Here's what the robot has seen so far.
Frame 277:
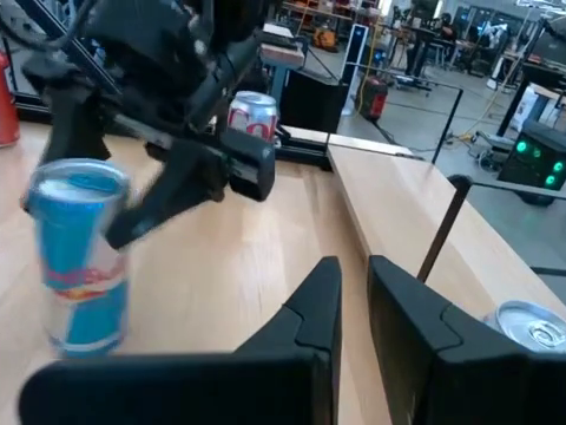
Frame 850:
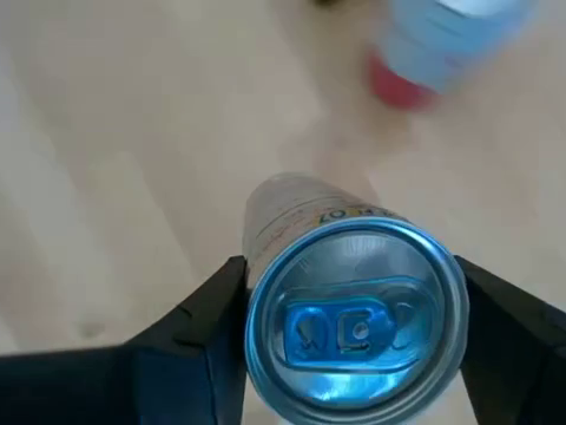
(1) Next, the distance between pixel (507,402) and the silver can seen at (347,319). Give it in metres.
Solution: 0.034 meters
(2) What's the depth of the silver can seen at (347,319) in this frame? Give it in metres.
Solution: 0.083 meters
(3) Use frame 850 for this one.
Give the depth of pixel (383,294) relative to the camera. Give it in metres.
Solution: 0.084 meters
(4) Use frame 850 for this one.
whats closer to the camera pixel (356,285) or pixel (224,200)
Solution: Pixel (356,285)
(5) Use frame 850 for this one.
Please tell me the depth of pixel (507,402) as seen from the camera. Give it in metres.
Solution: 0.070 meters
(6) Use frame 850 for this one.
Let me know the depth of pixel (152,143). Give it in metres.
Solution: 0.291 meters
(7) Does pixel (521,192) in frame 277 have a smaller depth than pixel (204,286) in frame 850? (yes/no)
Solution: No
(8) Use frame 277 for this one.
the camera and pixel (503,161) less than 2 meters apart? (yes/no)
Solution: No
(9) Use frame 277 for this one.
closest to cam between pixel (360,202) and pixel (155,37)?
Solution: Pixel (155,37)
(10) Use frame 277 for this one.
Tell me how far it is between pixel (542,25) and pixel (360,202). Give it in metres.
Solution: 4.018 meters
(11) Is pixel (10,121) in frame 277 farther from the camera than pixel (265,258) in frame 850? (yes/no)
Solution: Yes
